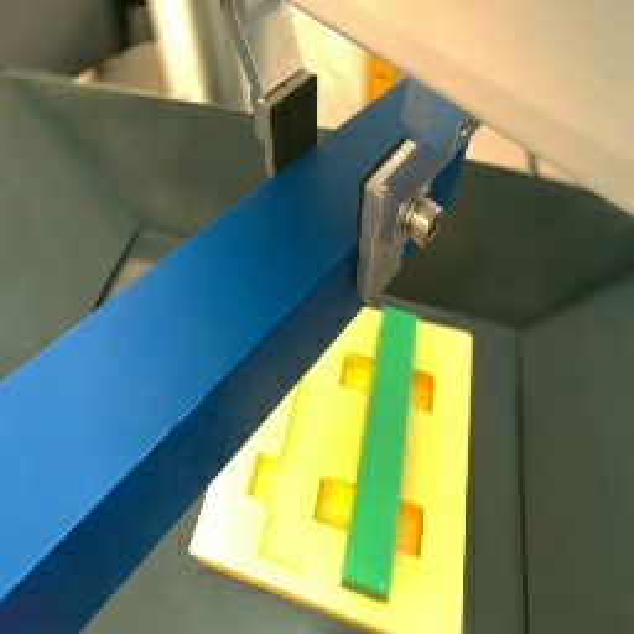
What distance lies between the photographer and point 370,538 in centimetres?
30.8

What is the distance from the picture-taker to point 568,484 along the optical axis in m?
0.362

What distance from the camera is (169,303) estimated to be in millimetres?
103

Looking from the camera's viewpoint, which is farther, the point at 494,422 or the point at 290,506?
the point at 494,422

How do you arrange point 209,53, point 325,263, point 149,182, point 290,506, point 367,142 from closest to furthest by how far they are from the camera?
point 325,263 < point 367,142 < point 290,506 < point 209,53 < point 149,182

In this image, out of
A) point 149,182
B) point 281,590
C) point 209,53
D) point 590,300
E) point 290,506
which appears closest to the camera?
point 281,590

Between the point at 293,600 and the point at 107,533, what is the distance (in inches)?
12.73

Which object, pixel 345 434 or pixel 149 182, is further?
pixel 149 182

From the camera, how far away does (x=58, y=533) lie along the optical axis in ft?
0.238

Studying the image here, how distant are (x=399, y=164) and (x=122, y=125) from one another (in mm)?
477

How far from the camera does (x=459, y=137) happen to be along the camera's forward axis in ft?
0.335

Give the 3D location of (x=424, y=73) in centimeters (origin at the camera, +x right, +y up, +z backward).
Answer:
(2.0, 3.2, -6.8)

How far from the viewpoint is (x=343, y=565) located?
0.304 meters

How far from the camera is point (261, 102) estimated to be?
4.89 inches

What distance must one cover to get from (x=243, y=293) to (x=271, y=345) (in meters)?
0.013

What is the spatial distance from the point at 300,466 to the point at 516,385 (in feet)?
0.879

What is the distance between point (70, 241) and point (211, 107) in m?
0.232

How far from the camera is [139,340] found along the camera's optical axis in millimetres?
96

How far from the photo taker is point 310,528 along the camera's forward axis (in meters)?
0.338

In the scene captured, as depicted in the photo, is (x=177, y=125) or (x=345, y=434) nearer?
(x=345, y=434)

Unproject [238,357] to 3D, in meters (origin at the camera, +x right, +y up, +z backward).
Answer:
(-0.017, -0.008, -0.095)

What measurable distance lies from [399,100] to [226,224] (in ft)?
0.304

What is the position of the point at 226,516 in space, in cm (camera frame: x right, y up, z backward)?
(-7.4, -13.3, -34.2)
